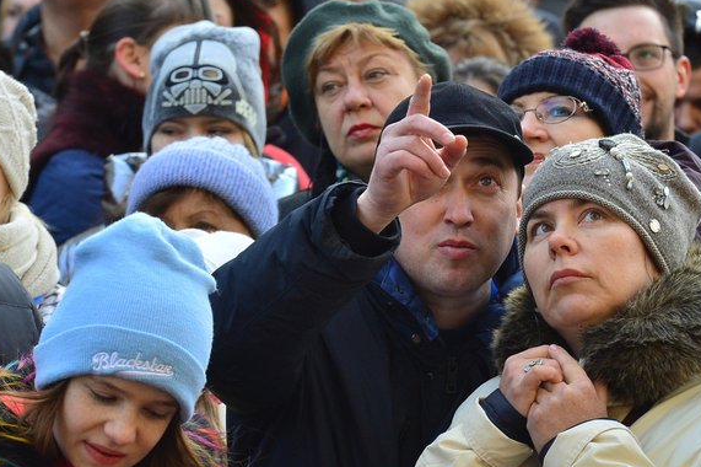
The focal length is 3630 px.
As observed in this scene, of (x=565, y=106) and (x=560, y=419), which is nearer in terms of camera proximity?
(x=560, y=419)

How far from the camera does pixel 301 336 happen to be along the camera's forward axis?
7099 millimetres

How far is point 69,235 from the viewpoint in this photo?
1051 cm

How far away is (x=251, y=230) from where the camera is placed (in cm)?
919

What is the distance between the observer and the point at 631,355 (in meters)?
6.74

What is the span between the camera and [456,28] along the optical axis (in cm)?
1223

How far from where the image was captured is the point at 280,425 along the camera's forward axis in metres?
7.49

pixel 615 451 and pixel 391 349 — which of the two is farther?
pixel 391 349

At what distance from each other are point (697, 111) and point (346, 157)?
4.34 m

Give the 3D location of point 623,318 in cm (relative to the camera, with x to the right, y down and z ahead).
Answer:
(51, 16, 685)

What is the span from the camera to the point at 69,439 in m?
6.40

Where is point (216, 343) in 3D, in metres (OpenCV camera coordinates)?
(-0.27, 0.22, 7.23)

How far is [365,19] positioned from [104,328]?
372 centimetres

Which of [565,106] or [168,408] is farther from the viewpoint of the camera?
[565,106]

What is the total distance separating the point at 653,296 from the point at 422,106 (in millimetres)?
582

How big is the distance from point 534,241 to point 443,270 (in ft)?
1.35

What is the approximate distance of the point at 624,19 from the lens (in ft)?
37.9

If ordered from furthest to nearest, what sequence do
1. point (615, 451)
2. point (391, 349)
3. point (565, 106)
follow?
point (565, 106) > point (391, 349) > point (615, 451)

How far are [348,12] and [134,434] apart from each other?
154 inches

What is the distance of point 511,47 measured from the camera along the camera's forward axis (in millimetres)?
12260

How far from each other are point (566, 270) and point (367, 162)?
2.47 m

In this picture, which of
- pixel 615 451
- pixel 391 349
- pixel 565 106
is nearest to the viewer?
pixel 615 451

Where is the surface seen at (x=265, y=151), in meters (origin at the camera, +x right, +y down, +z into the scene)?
(-0.26, -0.25, 11.27)
